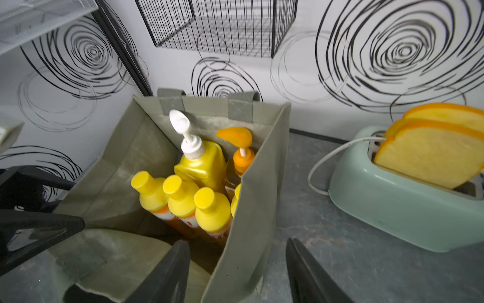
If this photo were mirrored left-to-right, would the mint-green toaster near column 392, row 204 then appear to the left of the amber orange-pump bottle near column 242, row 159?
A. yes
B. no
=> A.
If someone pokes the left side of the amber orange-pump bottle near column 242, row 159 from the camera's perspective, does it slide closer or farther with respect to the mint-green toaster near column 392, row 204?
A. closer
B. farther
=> A.
